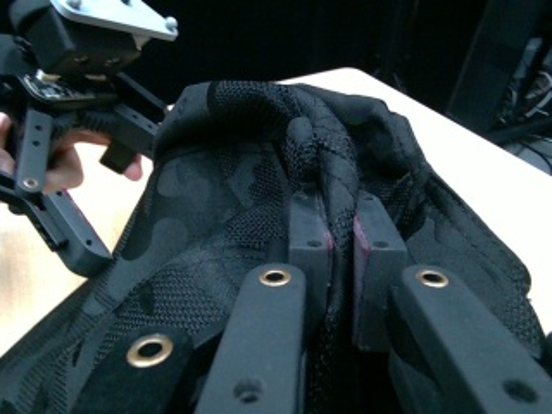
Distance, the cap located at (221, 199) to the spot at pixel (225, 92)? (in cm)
3.5
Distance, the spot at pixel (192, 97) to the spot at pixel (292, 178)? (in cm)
5.1
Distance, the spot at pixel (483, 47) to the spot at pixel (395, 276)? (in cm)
160.7
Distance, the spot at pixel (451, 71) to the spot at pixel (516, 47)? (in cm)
24.9
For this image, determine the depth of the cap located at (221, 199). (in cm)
12.7
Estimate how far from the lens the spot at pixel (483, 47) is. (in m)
1.355
